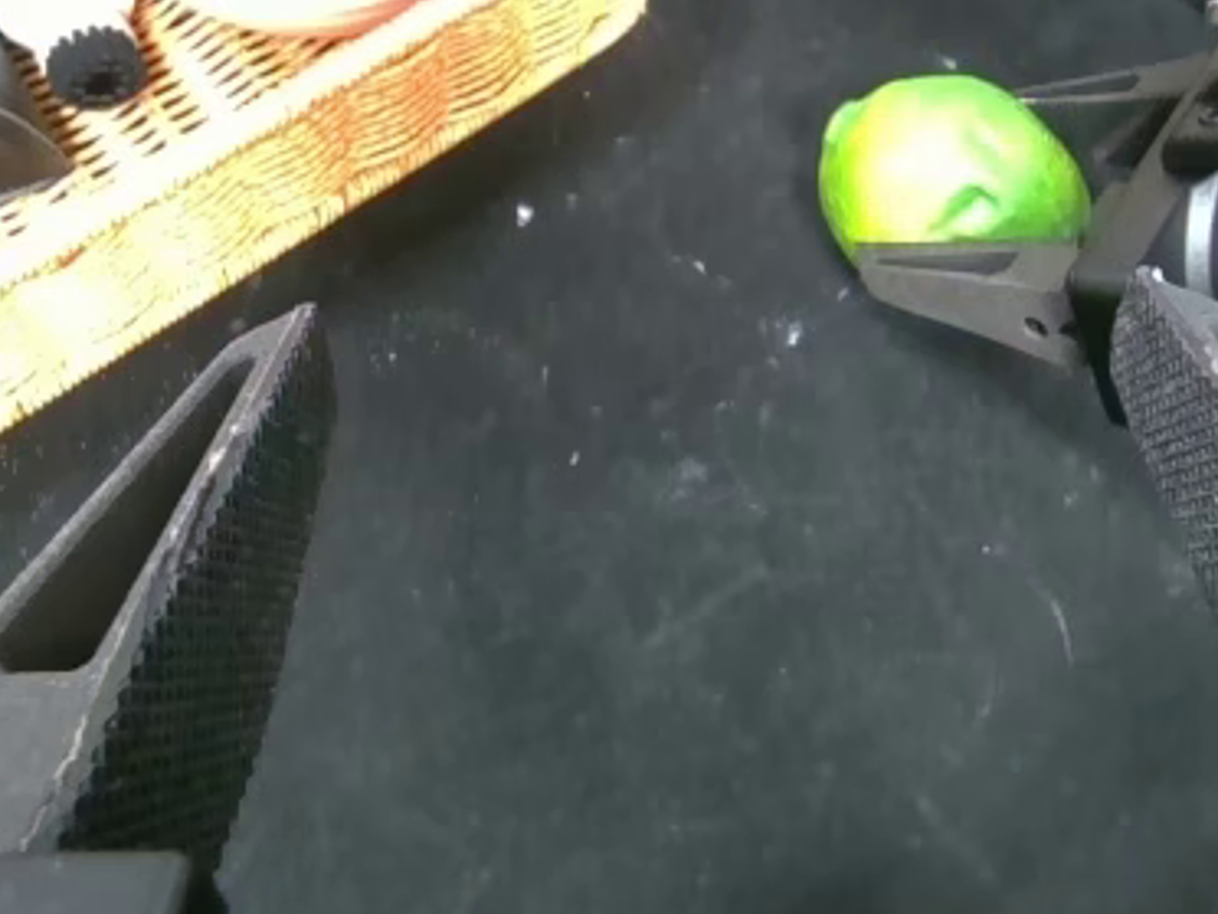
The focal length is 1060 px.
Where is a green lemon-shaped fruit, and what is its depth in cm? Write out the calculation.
Position in the image: (944, 168)
Edges: (818, 169), (1070, 154)
Apparent size = sqrt((1070 - 818)**2 + (169 - 154)**2) = 252 px
Physical size ~ 7.0 cm
Distance = focal length * physical size / apparent size = 1060 * 7.0 / 252 = 29.4 cm
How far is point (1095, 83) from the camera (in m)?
0.310
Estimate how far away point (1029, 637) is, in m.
0.305
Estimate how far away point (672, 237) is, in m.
0.333
